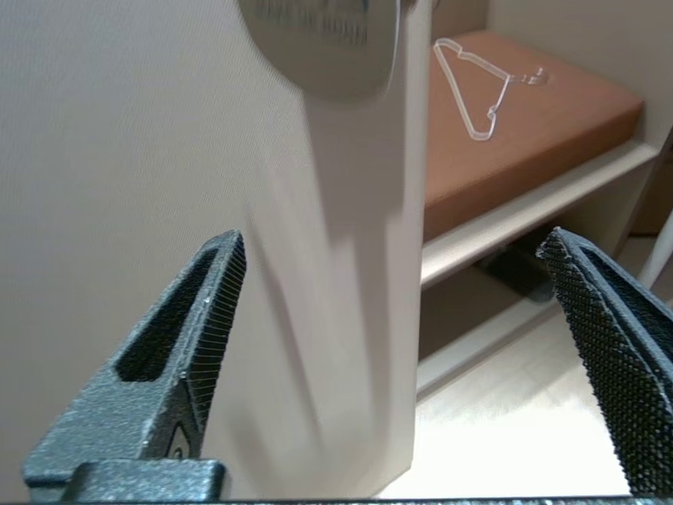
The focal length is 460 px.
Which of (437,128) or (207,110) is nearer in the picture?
(207,110)

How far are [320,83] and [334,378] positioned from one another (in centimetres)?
32.3

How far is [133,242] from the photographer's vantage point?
0.899ft

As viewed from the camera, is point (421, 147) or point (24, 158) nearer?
point (24, 158)

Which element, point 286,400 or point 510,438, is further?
point 510,438

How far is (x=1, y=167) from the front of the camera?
0.216 metres

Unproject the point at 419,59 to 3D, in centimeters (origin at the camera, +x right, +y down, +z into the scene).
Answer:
(5.8, -13.3, 31.4)

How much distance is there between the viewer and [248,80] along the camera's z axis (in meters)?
0.256

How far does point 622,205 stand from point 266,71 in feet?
3.105

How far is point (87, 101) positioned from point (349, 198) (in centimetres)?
18.6

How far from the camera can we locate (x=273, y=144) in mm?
288

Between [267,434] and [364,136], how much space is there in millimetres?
332

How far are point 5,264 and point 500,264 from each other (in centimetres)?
101.6

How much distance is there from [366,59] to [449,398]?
834 mm

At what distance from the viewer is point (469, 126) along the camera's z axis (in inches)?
30.28

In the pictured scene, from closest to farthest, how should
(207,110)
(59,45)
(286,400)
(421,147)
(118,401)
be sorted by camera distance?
(118,401) → (59,45) → (207,110) → (421,147) → (286,400)

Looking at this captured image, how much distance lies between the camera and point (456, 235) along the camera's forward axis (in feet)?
2.358

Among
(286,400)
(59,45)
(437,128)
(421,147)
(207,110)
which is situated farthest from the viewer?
(437,128)

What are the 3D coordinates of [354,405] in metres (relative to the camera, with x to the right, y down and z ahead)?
(0.022, 0.190, 0.560)

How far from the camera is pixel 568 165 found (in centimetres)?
79.1

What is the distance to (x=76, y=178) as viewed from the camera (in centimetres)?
23.7

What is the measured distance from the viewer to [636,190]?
90.1cm

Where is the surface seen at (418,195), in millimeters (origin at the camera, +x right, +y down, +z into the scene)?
(73, -50, 398)
